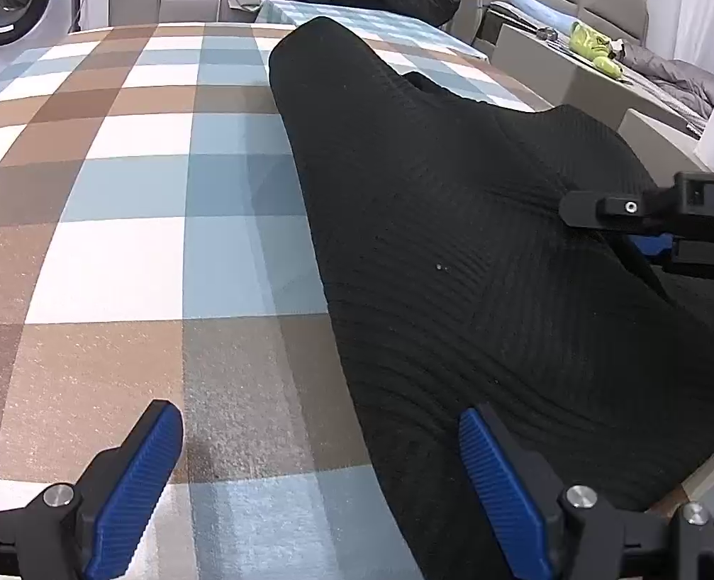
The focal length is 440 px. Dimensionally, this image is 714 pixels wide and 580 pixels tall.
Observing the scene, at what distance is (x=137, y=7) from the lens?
1346mm

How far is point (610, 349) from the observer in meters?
0.16

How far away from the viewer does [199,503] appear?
119 mm

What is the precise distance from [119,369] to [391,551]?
11.5cm

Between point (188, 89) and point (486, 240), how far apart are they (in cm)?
29.1

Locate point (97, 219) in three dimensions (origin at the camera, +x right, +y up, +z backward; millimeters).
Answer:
(-133, 37, -196)

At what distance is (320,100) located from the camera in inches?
10.15

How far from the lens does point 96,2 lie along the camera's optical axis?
1349 mm

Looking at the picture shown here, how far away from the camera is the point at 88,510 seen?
63 millimetres

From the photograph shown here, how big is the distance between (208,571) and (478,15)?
3375 mm

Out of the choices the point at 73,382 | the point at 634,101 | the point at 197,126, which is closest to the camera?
the point at 73,382

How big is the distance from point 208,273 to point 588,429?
170 millimetres

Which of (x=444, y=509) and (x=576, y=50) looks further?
(x=576, y=50)

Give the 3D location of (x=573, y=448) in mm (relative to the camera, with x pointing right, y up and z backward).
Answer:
(78, -55, -135)

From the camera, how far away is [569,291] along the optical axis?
175 millimetres

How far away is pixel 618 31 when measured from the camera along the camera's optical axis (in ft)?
8.98

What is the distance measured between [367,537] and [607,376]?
11.0 centimetres

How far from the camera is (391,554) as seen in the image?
12.1 cm

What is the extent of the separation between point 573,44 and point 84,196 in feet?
4.14

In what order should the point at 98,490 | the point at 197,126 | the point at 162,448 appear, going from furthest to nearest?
1. the point at 197,126
2. the point at 162,448
3. the point at 98,490

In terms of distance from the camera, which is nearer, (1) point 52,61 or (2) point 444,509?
(2) point 444,509

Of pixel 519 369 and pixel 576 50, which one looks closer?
pixel 519 369

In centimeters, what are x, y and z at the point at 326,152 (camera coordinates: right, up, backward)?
(-1.5, 7.2, -22.3)
